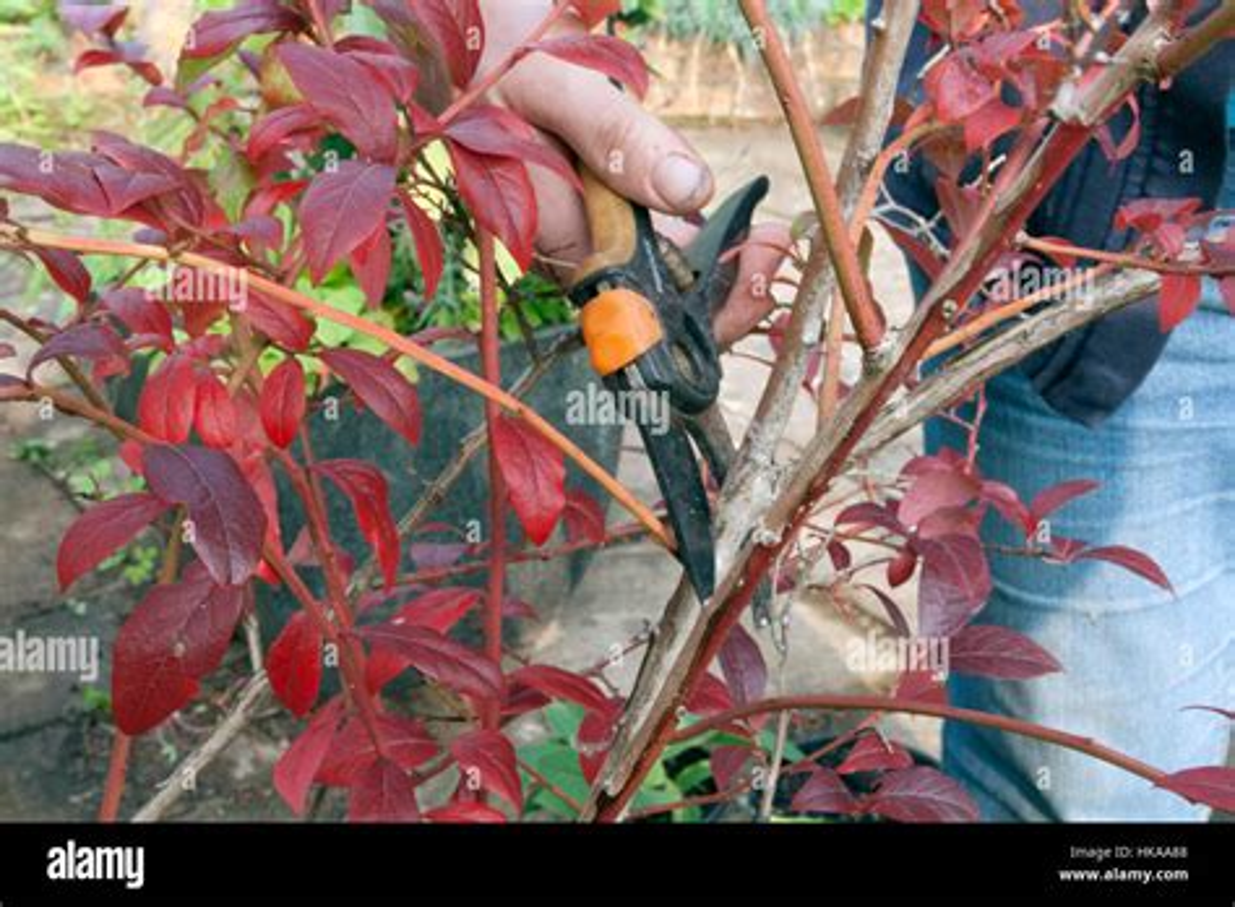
**Camera distance of the pruning shears?**
74.9 centimeters

**The point at column 1072, row 384 and the red leaf at pixel column 170, row 650: which of them is farther from the lens?**
The point at column 1072, row 384

**how far between the red leaf at pixel column 170, row 650 and the shear blade at pixel column 683, row 499**
17.3 centimeters

**How far is the pruning shears at pixel column 668, row 345 located from the reddish branch at pixel column 493, row 460?**
6.9 centimeters

**I need to know: is the reddish branch at pixel column 493, row 460 nearer the camera than the point at column 1165, row 113 is?**
Yes

**Could you estimate how far the shear blade at pixel column 683, row 499 is from the camera?**
72.7 centimeters

**Check which of the point at column 738, row 686 and the point at column 1137, row 527 is farther from the camera.**
The point at column 1137, row 527

